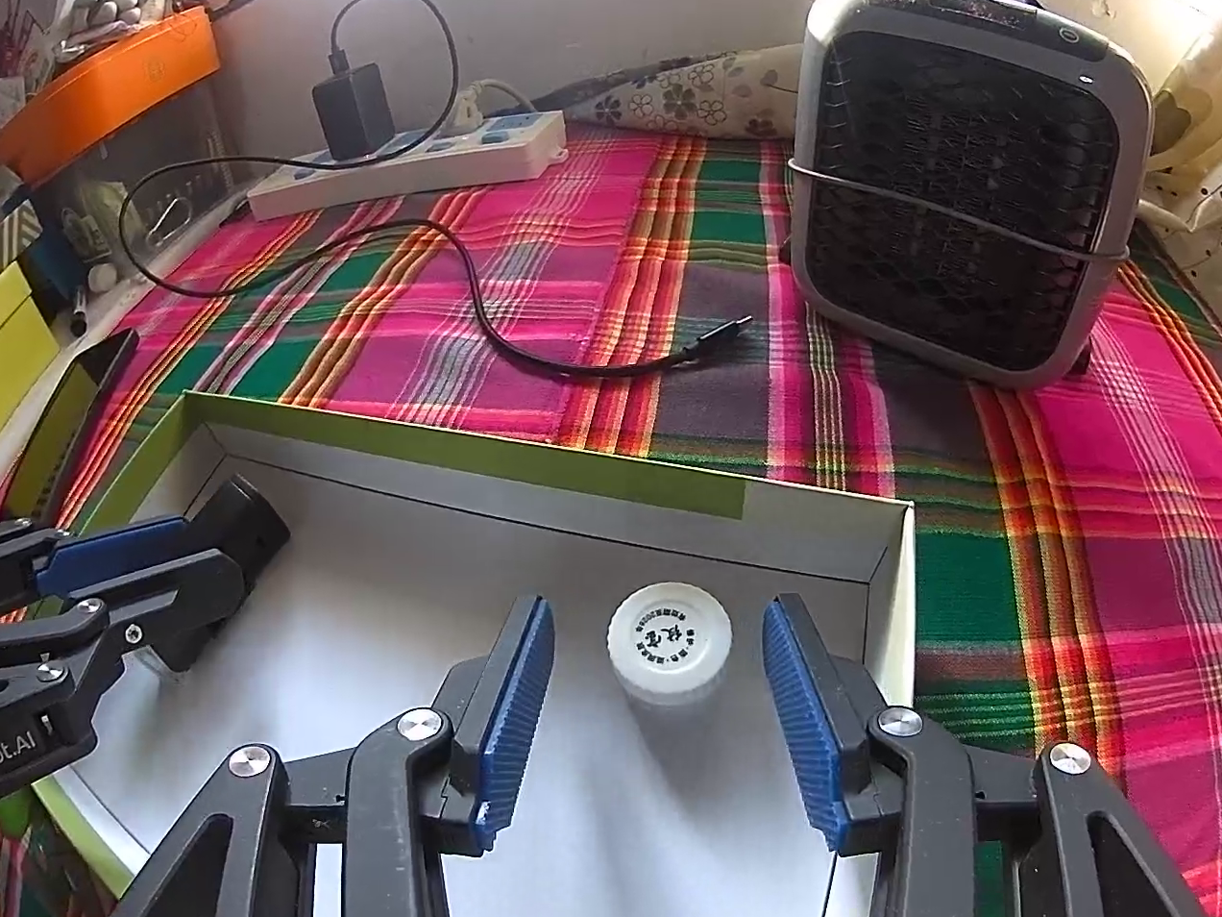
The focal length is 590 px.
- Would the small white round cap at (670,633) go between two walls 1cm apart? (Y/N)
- N
